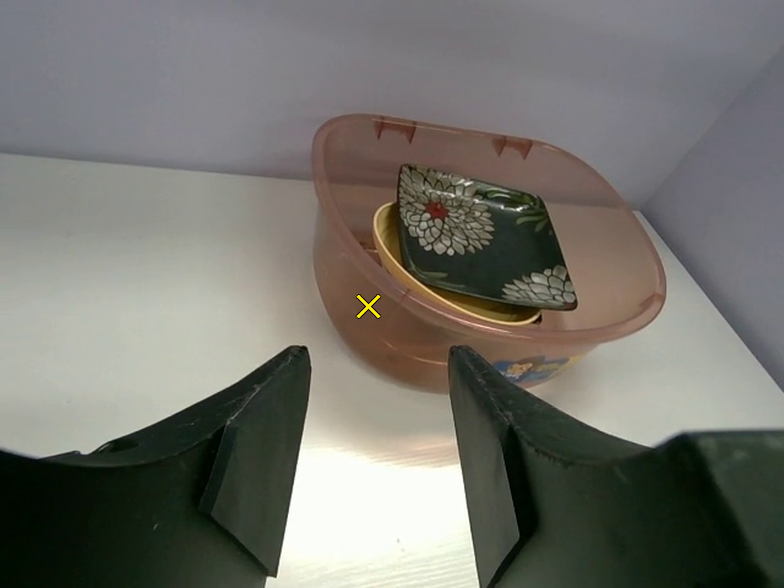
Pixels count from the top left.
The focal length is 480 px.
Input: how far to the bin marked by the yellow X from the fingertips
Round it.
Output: 32 centimetres
